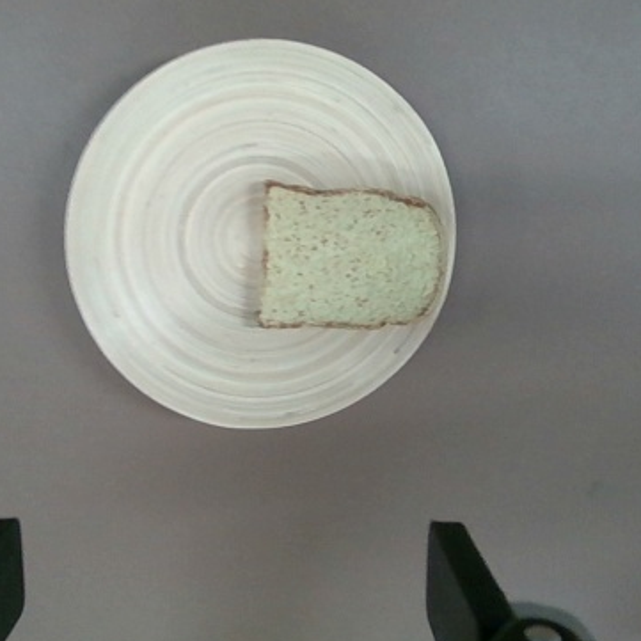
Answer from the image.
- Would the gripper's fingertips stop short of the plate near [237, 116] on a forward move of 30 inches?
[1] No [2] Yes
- 1
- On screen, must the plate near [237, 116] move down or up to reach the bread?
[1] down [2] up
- 1
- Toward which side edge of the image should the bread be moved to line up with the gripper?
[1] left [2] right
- 1
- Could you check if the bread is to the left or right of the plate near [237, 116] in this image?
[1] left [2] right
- 2
